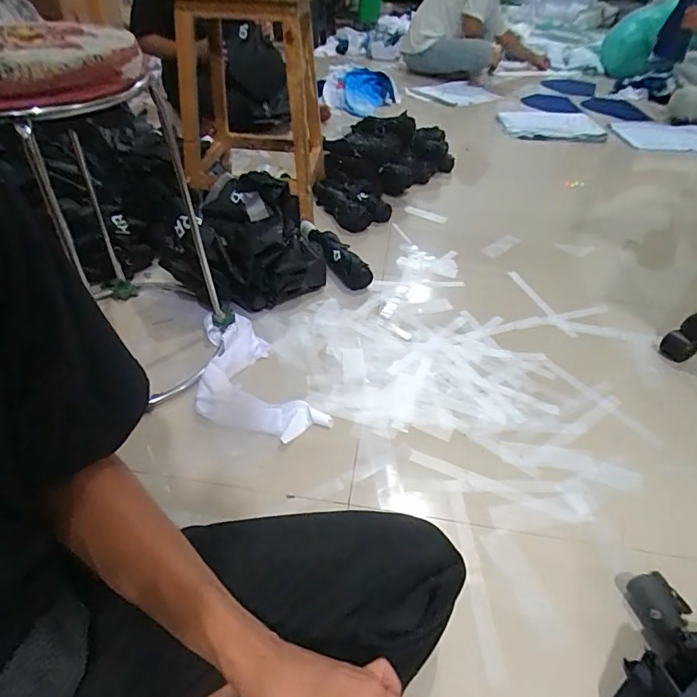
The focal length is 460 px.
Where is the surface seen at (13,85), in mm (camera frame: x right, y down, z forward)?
(-337, -264, 463)

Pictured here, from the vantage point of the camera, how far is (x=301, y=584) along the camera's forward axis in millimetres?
452

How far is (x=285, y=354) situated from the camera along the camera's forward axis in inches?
33.85

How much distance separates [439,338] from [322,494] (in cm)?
40.4

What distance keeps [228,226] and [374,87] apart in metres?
1.59

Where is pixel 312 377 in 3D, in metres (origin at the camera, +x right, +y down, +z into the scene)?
(-0.064, 0.052, 0.820)

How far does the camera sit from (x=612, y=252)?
3.754 ft

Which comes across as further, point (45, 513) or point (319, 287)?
point (319, 287)

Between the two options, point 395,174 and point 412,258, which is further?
point 395,174

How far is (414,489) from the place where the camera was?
0.67 meters

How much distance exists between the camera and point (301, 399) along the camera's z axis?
771 mm

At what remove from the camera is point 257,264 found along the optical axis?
0.92 metres

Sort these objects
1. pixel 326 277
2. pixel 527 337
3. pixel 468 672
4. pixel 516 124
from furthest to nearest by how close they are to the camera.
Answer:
pixel 516 124 → pixel 326 277 → pixel 527 337 → pixel 468 672

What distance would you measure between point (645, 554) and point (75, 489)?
668 mm

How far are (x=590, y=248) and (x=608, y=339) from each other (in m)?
0.33

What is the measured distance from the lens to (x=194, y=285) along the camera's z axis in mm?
905

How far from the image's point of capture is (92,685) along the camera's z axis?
38.1cm

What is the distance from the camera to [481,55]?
2.17 m

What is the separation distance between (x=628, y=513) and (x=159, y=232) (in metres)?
1.04

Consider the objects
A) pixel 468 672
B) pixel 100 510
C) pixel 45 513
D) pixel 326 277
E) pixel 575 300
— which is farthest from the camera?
pixel 575 300

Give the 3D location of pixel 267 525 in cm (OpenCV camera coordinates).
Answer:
(-9.0, 19.5, 50.8)

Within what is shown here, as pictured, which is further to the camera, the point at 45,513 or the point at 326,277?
the point at 326,277

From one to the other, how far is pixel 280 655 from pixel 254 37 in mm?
2130
